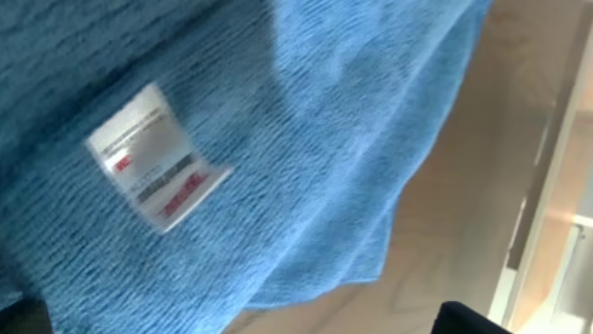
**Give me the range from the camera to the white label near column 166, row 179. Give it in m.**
0.11 m

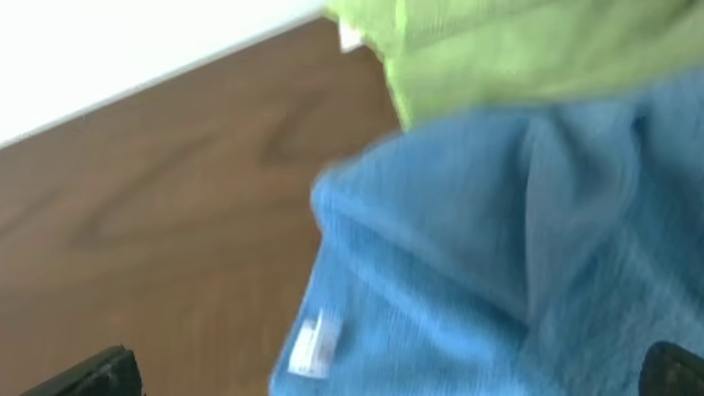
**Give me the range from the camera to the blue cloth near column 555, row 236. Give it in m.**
0.16 m

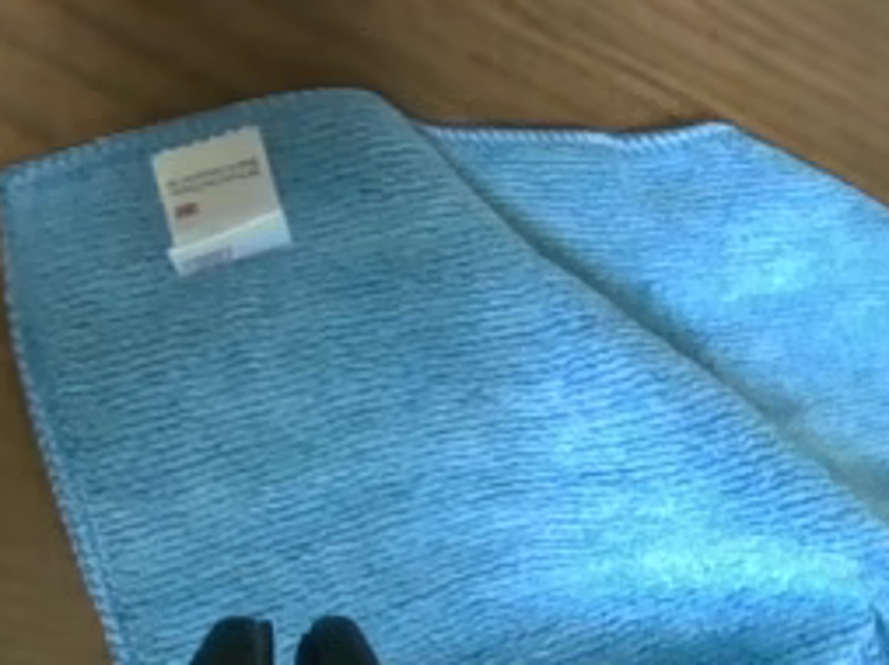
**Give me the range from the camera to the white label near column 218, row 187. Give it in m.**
0.21 m

